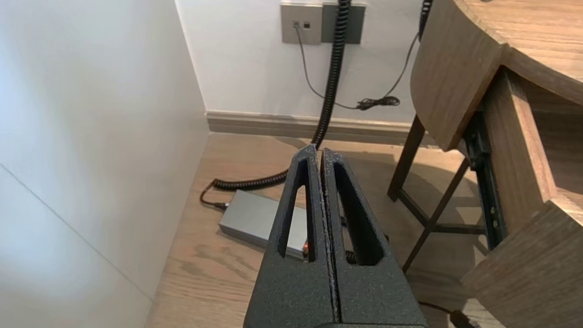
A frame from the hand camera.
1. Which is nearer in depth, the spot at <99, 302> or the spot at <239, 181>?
the spot at <99, 302>
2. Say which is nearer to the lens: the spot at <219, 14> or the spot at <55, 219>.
the spot at <55, 219>
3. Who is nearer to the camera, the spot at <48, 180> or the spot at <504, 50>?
the spot at <504, 50>
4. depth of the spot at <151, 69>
63.6 centimeters
